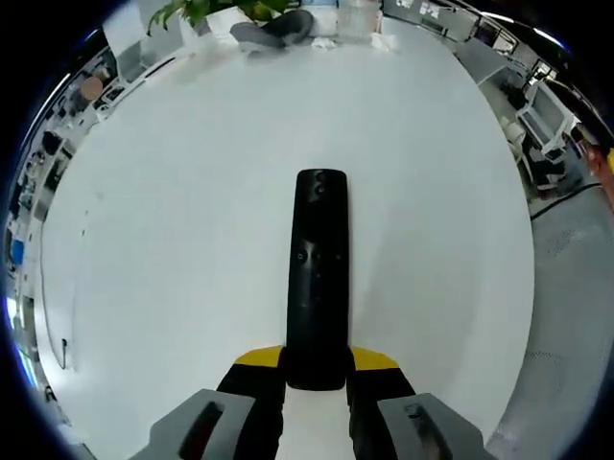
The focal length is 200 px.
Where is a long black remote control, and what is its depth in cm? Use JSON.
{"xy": [314, 356], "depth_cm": 10.0}
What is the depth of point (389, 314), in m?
0.128
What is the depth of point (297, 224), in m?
0.121
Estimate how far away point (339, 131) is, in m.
0.170
